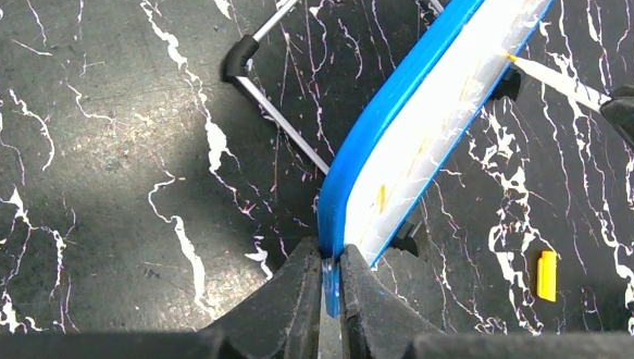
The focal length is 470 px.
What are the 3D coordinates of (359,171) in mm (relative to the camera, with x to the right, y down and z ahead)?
(9, -2, 97)

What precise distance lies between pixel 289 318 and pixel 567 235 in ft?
1.29

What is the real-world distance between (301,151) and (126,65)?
10.9cm

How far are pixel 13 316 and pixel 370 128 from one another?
218 millimetres

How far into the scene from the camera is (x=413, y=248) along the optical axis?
0.33m

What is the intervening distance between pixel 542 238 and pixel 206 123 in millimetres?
294

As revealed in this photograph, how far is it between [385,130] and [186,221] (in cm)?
19.1

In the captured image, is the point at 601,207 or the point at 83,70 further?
the point at 601,207

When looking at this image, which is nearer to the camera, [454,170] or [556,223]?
[454,170]

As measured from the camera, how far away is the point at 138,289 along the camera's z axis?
25.2 cm

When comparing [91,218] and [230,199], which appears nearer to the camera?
[91,218]

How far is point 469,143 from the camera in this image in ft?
1.17

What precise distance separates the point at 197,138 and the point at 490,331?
267 mm

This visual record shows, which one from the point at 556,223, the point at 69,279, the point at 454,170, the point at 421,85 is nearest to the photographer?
the point at 421,85

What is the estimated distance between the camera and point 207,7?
27.1cm

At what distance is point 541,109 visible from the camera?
0.39m

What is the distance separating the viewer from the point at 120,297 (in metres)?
0.25

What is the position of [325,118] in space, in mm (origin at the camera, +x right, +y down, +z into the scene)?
(6, -39, 302)

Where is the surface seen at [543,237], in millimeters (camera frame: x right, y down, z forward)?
(194, 50, 391)

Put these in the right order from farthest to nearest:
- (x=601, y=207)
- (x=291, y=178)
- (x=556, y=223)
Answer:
(x=601, y=207) > (x=556, y=223) > (x=291, y=178)

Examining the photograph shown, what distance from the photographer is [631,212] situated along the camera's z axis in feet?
1.48

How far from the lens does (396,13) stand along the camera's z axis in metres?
0.33

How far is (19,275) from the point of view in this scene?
22.8 cm
